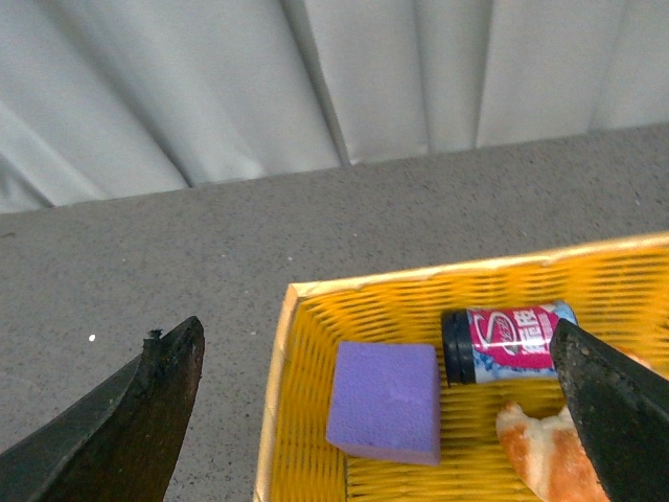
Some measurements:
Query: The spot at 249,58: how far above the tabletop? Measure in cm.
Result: Approximately 13.5 centimetres.
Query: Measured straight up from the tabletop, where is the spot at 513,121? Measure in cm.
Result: Approximately 2.8 centimetres.
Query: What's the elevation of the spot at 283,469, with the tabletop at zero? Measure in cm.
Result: Approximately 5.3 centimetres.
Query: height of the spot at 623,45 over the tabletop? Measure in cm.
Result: Approximately 7.9 centimetres.
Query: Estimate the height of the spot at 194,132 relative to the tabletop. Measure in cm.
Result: Approximately 6.4 centimetres.
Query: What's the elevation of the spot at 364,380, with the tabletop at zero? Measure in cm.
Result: Approximately 7.1 centimetres.
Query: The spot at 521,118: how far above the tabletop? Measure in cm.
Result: Approximately 3.0 centimetres.
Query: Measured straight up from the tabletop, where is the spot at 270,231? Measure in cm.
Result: Approximately 0.0 centimetres.
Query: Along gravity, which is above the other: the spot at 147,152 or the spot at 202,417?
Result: The spot at 147,152.
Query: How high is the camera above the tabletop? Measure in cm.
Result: Approximately 30.3 centimetres.
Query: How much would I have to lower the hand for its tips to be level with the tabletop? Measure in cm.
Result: Approximately 20.9 centimetres.
